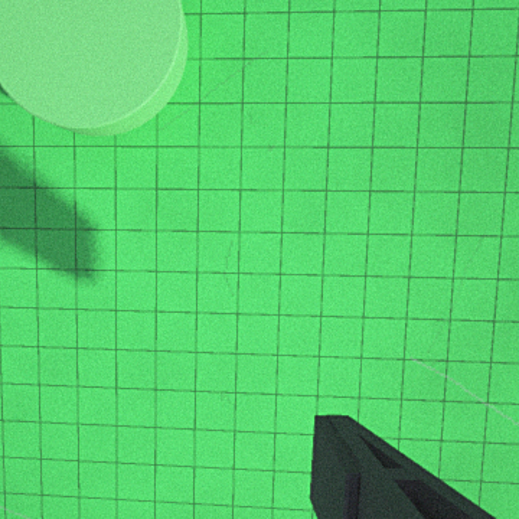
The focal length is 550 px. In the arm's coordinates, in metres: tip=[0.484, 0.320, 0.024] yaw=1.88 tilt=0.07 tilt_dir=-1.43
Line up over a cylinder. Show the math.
Cylinder: pixel (87, 59)
Going straight down, the gripper lands at: (149, 358)
Gap right in the picture: about -0.014 m
Gap up in the picture: about 0.081 m
Picture right, in the arm's axes = (cos(yaw), sin(yaw)) = (cos(1.88), sin(1.88)) = (-0.304, 0.953)
Picture up, in the arm's axes = (-sin(yaw), cos(yaw)) = (-0.953, -0.304)
Move = gap right * picture right + gap up * picture up = -0.014 * (-0.304, 0.953) + 0.081 * (-0.953, -0.304) = (-0.073, -0.038) m
New position = tip + move = (0.484, 0.320) + (-0.073, -0.038) = (0.411, 0.282) m
Distance to move = sqrt((-0.073)^2 + (-0.038)^2) = 0.082 m
Lined up before moving (within 0.02 m)? 0.082 >= 0.02, so no
